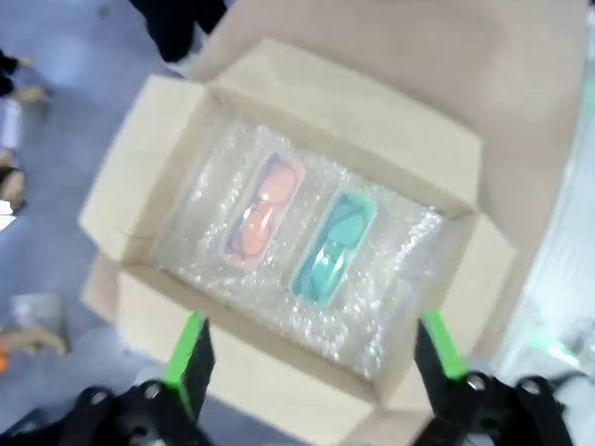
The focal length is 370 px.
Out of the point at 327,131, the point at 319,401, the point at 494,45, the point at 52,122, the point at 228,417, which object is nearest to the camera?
the point at 319,401

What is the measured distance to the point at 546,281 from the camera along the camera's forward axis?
0.58 meters

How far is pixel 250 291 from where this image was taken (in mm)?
491

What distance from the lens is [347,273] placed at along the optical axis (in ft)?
1.59

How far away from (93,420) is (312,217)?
16.79 inches

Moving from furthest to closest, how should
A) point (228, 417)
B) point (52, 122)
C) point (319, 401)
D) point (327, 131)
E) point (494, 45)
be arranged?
point (52, 122) > point (228, 417) > point (494, 45) > point (327, 131) > point (319, 401)

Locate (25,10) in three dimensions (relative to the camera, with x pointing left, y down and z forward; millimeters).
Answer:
(1786, -1388, 1602)

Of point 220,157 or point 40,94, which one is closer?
point 220,157

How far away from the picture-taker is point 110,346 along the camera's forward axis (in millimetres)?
1434

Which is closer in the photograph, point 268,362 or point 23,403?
point 268,362

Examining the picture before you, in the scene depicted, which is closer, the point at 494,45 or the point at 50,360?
the point at 494,45

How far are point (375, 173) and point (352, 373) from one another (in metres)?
0.27

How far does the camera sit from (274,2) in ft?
1.62

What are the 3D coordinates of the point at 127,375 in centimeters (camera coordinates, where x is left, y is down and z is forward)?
(76.5, 68.3, 142.1)

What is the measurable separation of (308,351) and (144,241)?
26.9 cm

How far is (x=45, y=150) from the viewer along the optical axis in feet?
4.97

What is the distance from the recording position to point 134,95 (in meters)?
1.49

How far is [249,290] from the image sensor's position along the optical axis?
49.1cm

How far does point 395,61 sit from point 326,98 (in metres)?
0.14

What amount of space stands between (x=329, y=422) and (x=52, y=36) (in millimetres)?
2273

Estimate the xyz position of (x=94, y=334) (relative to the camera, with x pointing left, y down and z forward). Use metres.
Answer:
(0.934, 0.514, 1.444)

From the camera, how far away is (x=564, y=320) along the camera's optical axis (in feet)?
1.86

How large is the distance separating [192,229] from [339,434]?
33.6cm
